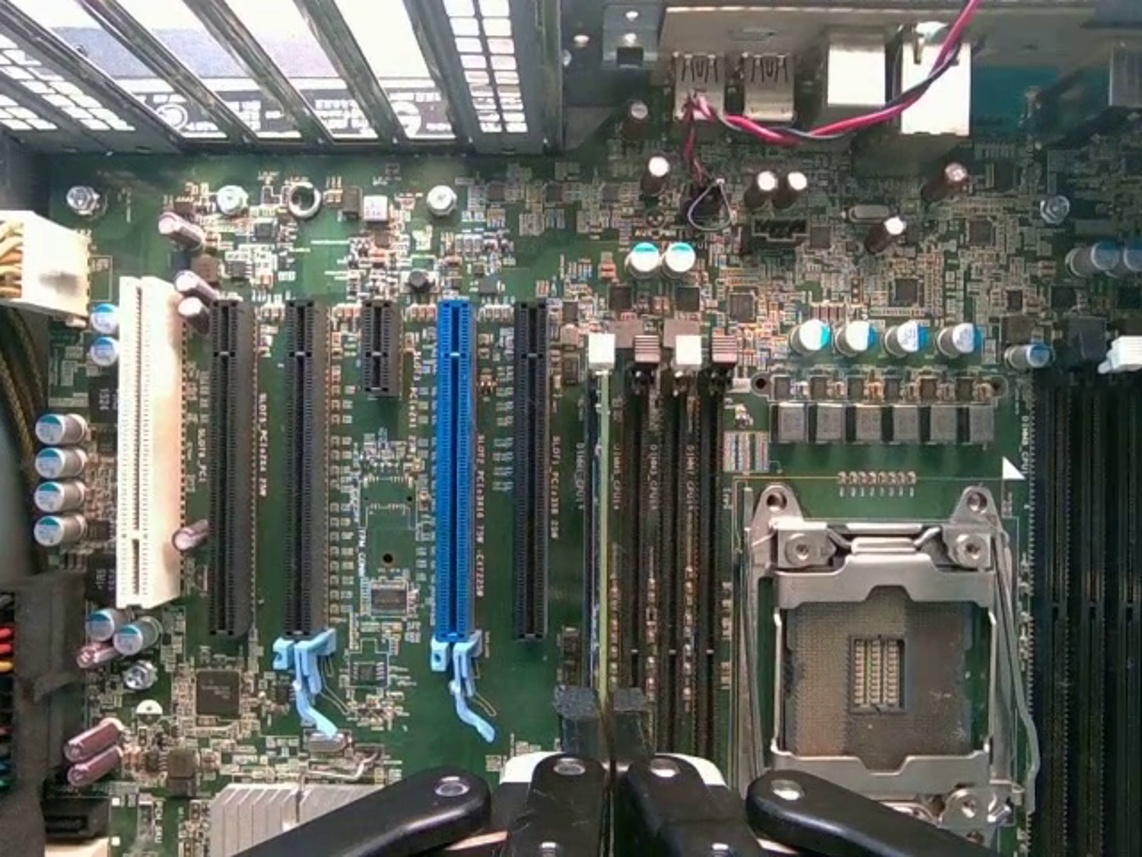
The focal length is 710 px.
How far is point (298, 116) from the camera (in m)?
0.18
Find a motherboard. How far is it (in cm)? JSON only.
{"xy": [466, 445], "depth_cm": 18.8}
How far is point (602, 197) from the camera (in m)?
0.20
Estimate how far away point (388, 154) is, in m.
0.20
